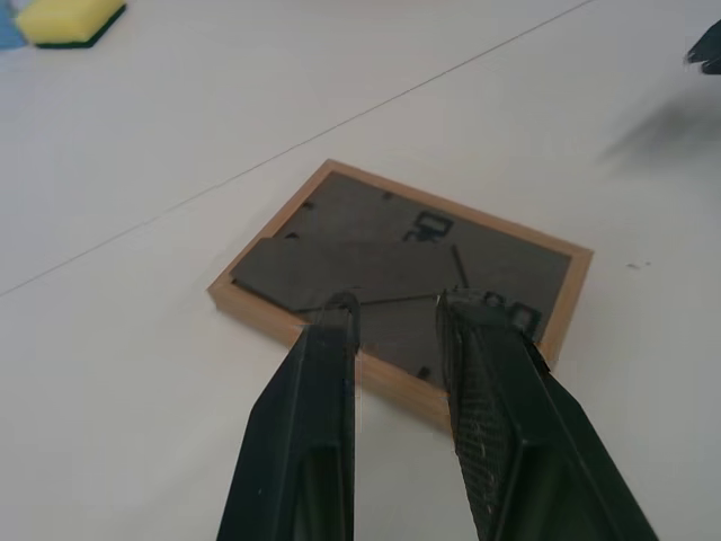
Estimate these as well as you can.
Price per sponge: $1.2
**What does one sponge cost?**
$1.2

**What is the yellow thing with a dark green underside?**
A sponge

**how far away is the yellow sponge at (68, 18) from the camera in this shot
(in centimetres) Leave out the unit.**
42.4

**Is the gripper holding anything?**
No, its open fingers have nothing between them.

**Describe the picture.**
A robot gripper's dark fingers point at a wood-framed dark board on a white table, with part of a sponge in the corner.

